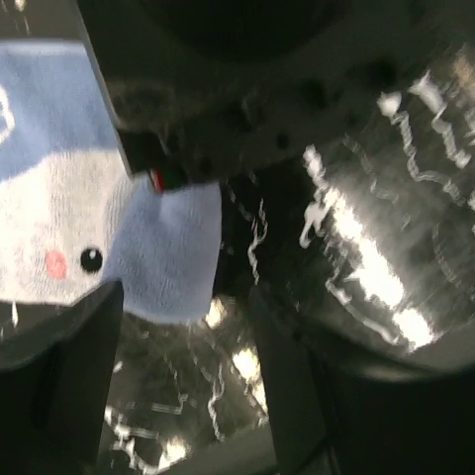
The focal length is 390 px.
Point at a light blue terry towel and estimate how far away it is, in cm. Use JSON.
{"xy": [13, 203], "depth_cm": 20.4}
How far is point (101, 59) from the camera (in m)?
0.07
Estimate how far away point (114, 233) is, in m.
0.18
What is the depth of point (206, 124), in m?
0.08
